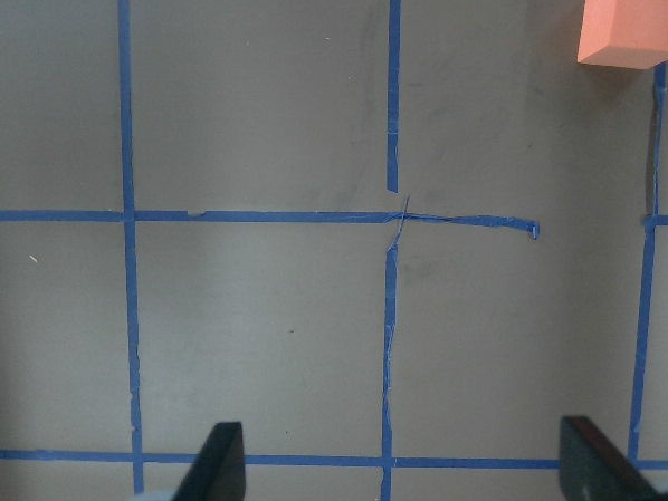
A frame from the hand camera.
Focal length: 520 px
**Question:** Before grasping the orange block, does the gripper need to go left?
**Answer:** No

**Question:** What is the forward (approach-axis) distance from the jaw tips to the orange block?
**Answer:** 26.0 cm

